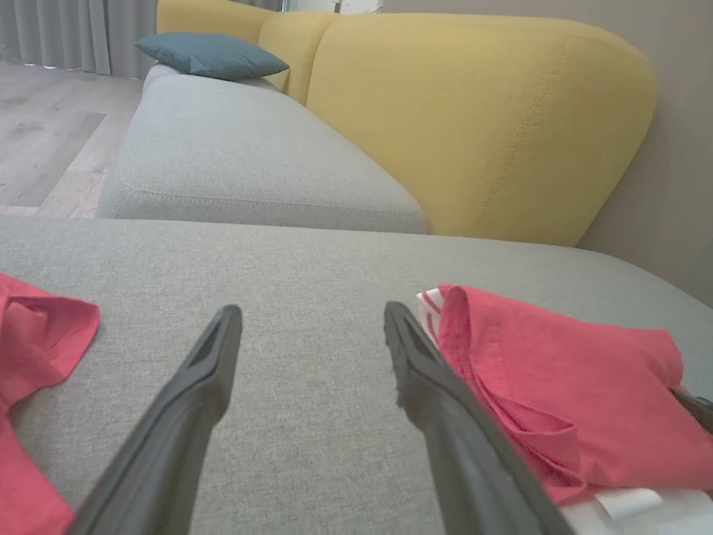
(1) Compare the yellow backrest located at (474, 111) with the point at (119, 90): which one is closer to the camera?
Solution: The yellow backrest located at (474, 111).
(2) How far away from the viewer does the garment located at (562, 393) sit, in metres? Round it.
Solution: Roughly 0.20 metres.
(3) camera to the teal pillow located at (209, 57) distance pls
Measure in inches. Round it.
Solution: Roughly 53 inches.
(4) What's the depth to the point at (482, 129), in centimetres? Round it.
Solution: Roughly 65 centimetres.
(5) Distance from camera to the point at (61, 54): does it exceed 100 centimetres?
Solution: Yep.
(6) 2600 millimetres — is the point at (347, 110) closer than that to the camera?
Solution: Yep.
